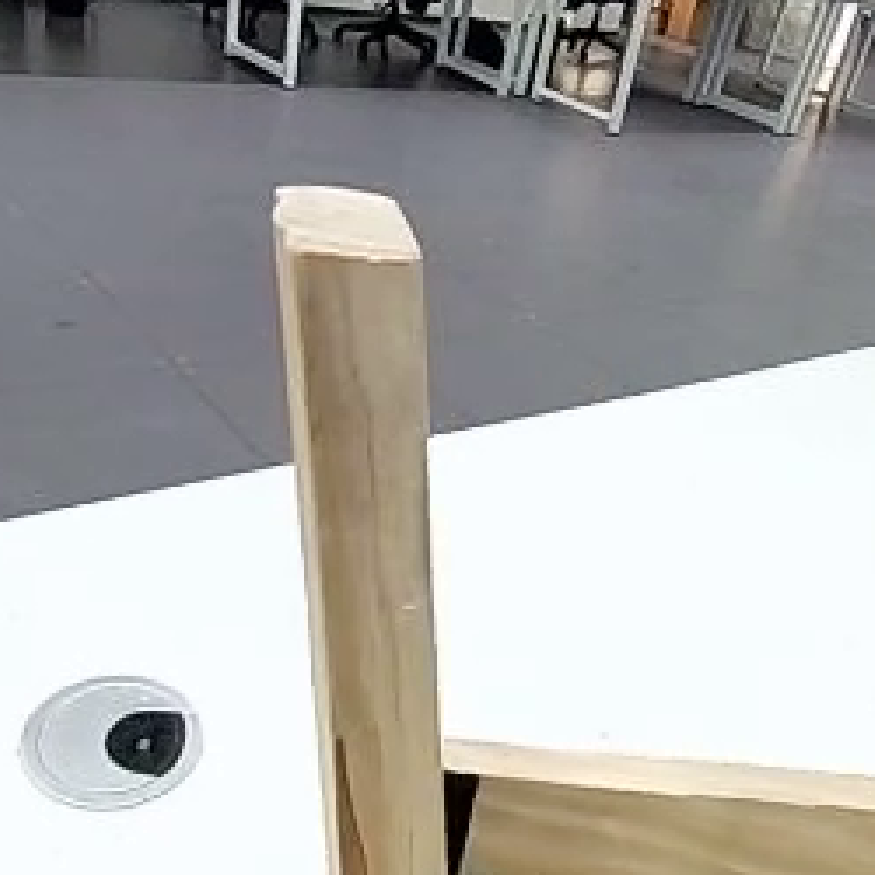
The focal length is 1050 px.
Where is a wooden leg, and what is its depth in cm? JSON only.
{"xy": [351, 274], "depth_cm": 10.8}
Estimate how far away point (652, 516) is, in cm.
57.2
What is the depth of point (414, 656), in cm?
12.8
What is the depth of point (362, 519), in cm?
12.0
